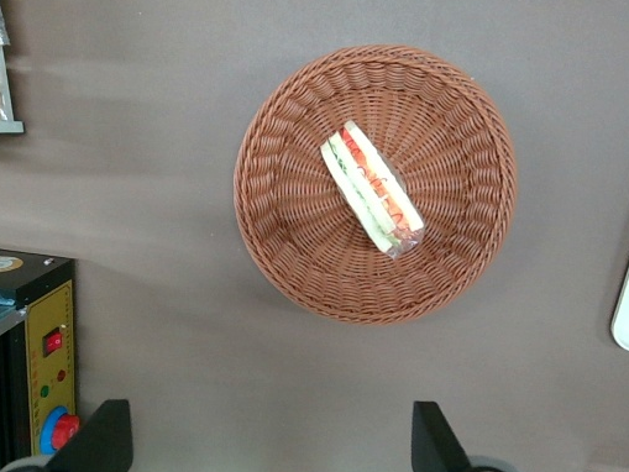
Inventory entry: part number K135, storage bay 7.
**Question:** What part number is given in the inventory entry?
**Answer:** Part number K135

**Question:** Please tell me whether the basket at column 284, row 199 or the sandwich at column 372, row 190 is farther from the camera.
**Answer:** The basket.

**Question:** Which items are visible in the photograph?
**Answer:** A wicker basket, a wrapped sandwich, a black and yellow device, dark gripper fingers and partly visible objects at the edges are in view.

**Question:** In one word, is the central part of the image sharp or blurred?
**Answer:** Sharp

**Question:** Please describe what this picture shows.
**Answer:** The picture shows a wrapped sandwich in a round brown wicker basket on a grey surface, with a black and yellow device at the left and dark gripper fingers at the bottom edge.

